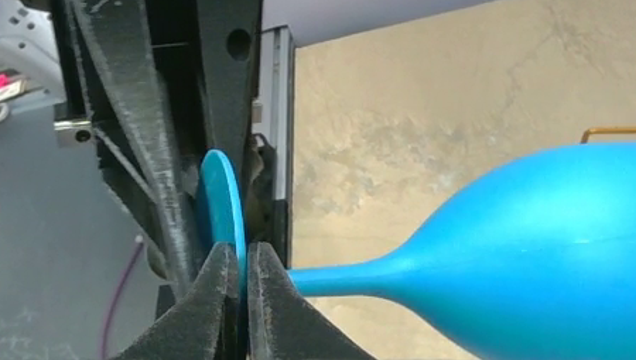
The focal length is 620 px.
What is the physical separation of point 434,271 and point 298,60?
2.023 ft

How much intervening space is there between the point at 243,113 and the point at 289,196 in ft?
1.450

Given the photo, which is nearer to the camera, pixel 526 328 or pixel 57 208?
pixel 526 328

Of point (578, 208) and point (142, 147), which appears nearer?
point (578, 208)

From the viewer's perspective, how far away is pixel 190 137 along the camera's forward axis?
208 millimetres

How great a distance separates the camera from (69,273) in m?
0.632

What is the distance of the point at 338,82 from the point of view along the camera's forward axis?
27.62 inches

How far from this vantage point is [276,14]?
763 millimetres

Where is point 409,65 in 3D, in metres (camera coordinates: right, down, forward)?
(0.097, -0.125, 0.686)

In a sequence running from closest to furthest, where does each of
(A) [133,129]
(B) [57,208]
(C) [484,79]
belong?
(A) [133,129] → (C) [484,79] → (B) [57,208]

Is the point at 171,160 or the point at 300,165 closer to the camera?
the point at 171,160

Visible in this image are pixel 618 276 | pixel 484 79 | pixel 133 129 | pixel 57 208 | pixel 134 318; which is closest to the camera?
pixel 618 276

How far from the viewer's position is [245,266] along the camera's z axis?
0.127 meters

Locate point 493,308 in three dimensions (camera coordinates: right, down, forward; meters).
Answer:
(0.039, 0.029, 0.143)

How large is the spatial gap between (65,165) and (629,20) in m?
0.642

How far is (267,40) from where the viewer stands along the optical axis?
771 mm

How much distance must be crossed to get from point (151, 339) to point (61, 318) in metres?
0.582

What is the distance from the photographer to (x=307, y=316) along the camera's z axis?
96 mm

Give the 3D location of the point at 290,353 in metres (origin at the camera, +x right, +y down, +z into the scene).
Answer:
(-0.004, 0.023, 0.080)

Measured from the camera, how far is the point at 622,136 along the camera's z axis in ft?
1.862

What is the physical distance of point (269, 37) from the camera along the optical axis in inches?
30.51

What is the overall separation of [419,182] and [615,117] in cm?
18.0

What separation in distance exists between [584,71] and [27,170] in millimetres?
647
